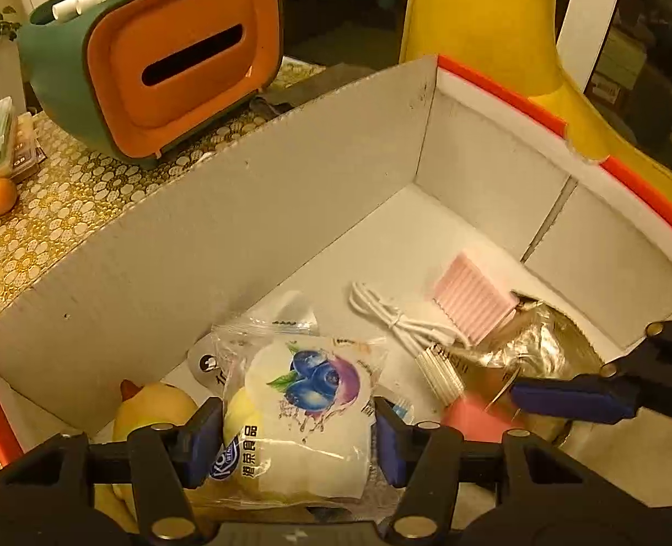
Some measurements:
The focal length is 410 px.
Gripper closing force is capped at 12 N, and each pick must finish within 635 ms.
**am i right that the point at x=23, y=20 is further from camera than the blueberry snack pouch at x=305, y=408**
yes

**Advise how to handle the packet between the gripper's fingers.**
Hold it gently so that the wrapper doesn't tear and the contents aren't crushed.

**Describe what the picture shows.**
A gripper holds a clear-wrapped packet with a blueberry picture over a white box containing a bundled white cable, pink items and other small objects.

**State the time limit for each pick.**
635 ms

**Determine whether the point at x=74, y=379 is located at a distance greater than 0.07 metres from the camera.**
yes

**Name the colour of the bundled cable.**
White

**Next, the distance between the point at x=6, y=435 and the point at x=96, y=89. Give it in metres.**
0.212 metres

